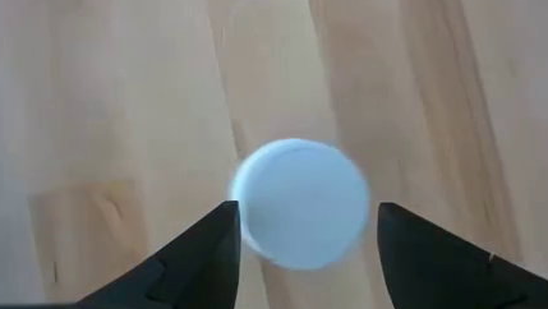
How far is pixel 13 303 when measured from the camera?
6.42 inches

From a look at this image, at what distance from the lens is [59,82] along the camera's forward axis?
170mm

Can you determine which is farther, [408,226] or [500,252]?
[500,252]

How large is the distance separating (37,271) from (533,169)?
0.751 feet

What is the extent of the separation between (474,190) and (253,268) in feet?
0.363

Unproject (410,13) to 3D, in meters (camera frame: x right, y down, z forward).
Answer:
(0.065, -0.067, 0.196)

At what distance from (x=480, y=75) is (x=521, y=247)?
0.280 ft

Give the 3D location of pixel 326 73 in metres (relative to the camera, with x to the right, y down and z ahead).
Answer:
(0.024, -0.037, 0.188)

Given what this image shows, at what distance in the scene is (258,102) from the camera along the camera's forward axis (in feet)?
0.599

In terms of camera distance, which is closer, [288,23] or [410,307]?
[410,307]

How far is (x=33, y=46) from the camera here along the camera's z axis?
169 mm

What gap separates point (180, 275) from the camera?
0.067 m

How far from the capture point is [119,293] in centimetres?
6.1

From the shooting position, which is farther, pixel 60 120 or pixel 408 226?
pixel 60 120

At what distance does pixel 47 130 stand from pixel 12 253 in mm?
51

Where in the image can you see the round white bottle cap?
(302, 202)

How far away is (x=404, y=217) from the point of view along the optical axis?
0.095 metres

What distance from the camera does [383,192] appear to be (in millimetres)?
190
